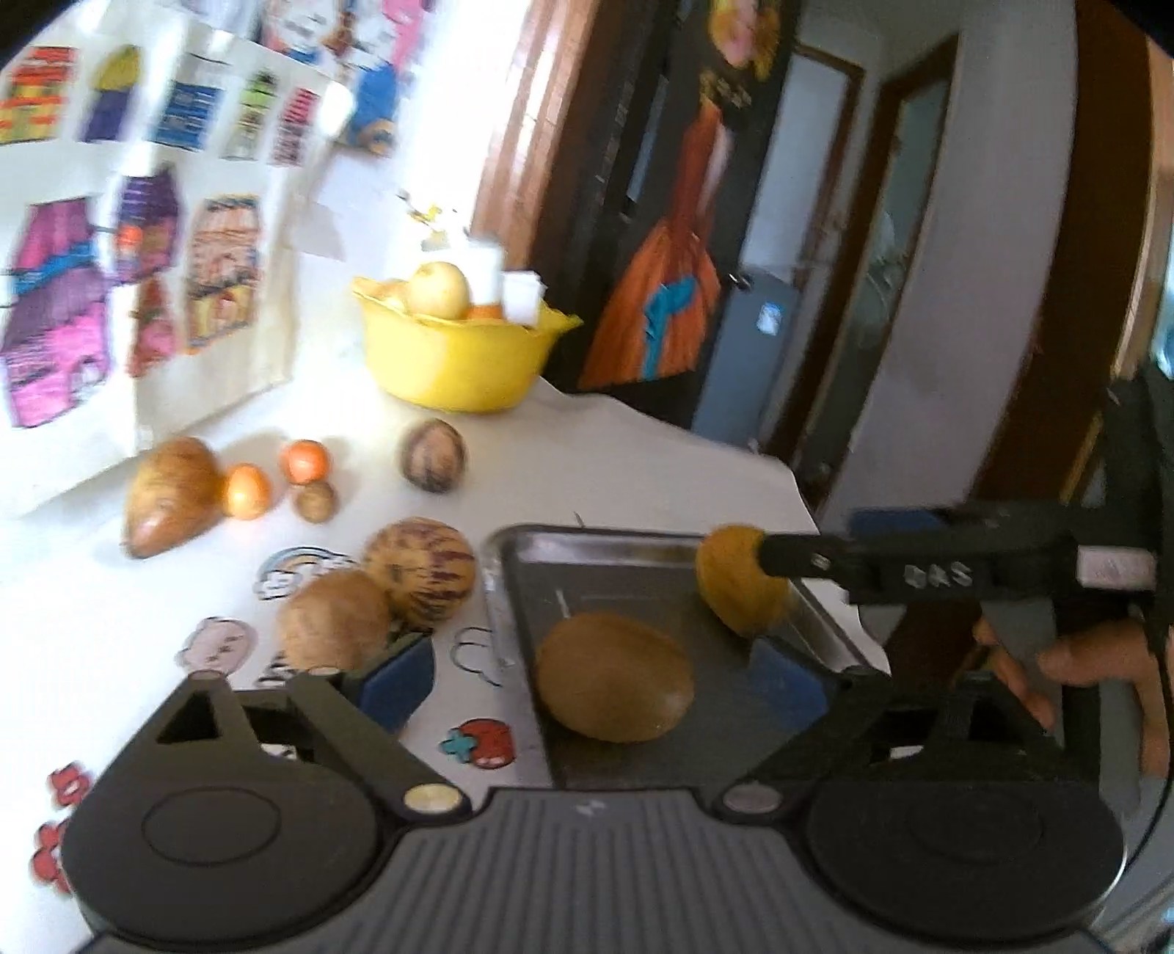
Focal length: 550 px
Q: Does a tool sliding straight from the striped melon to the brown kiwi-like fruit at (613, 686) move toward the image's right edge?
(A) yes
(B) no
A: (A) yes
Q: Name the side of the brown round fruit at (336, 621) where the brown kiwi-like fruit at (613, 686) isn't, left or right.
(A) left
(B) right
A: (A) left
